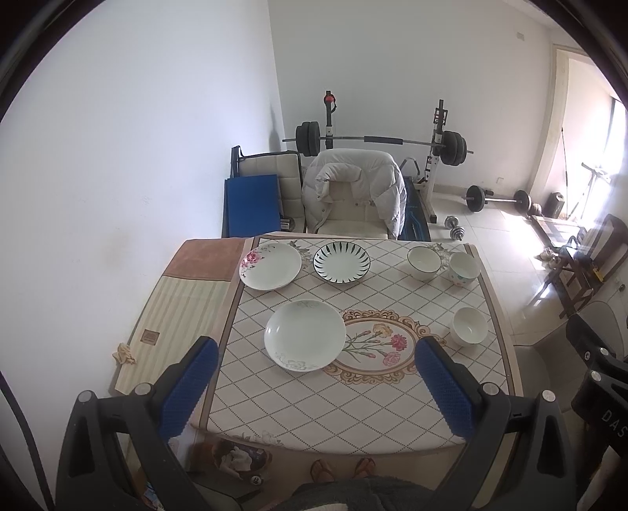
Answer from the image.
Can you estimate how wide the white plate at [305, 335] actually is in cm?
21.7 cm

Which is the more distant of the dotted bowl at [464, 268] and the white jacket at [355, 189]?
the white jacket

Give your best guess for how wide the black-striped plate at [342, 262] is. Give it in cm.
18.8 cm

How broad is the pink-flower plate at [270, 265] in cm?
21.5 cm

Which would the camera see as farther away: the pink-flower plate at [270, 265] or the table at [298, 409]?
the pink-flower plate

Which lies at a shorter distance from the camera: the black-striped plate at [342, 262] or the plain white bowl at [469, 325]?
the plain white bowl

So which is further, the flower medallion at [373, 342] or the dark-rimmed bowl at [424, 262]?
the dark-rimmed bowl

